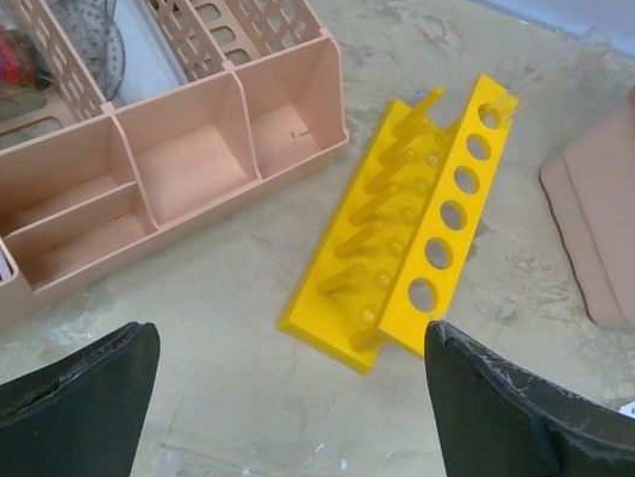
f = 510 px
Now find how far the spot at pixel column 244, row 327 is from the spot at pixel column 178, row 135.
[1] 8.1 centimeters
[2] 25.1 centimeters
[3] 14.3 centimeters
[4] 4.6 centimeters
[3] 14.3 centimeters

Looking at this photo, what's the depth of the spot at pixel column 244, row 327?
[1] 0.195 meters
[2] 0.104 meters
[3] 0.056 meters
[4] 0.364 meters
[4] 0.364 meters

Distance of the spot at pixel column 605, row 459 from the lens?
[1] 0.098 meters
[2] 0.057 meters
[2] 0.057 meters

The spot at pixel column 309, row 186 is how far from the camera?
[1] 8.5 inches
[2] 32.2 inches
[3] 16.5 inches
[3] 16.5 inches

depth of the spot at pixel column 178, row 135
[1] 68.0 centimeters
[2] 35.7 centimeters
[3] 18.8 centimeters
[2] 35.7 centimeters

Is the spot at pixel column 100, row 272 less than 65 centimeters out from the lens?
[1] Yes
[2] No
[1] Yes

